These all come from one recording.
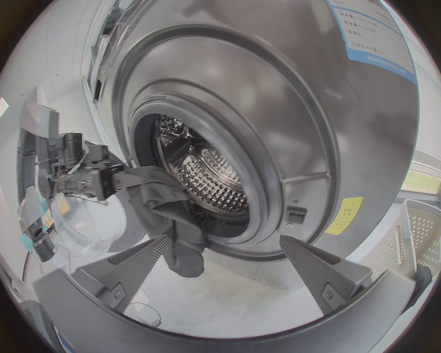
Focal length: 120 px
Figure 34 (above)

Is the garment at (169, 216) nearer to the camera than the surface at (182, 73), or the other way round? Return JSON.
{"estimate": "surface at (182, 73)"}
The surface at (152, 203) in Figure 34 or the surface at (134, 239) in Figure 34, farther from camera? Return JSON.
{"estimate": "surface at (134, 239) in Figure 34"}
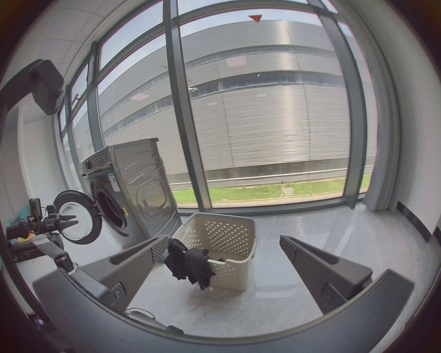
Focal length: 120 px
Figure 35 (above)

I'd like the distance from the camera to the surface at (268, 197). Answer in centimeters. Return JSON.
{"estimate_cm": 106.6}
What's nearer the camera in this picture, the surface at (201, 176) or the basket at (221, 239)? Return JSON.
{"estimate": "basket at (221, 239)"}
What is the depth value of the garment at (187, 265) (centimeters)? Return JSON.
{"estimate_cm": 42.0}
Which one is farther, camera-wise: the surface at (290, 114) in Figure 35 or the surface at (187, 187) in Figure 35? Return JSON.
{"estimate": "surface at (187, 187) in Figure 35"}
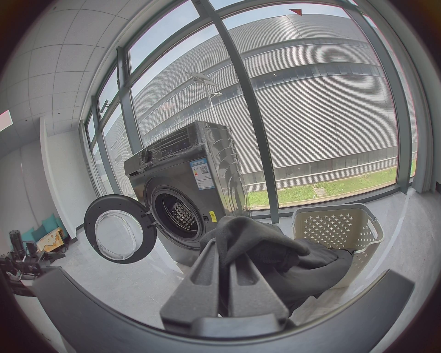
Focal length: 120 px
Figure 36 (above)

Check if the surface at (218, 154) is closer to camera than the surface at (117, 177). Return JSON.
{"estimate": true}
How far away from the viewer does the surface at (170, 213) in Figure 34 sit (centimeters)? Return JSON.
{"estimate_cm": 19.5}
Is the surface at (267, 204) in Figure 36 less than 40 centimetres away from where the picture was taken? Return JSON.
{"estimate": false}
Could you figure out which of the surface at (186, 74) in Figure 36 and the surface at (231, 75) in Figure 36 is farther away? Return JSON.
{"estimate": "surface at (186, 74) in Figure 36"}
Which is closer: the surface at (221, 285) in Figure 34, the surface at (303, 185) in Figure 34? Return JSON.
{"estimate": "surface at (303, 185) in Figure 34"}
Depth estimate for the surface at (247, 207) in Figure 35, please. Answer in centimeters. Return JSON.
{"estimate_cm": 115.3}
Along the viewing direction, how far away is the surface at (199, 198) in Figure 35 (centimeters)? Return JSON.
{"estimate_cm": 103.3}
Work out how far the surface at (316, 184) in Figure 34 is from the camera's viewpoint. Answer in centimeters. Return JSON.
{"estimate_cm": 8.2}
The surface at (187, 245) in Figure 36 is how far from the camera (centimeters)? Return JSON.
{"estimate_cm": 61.9}
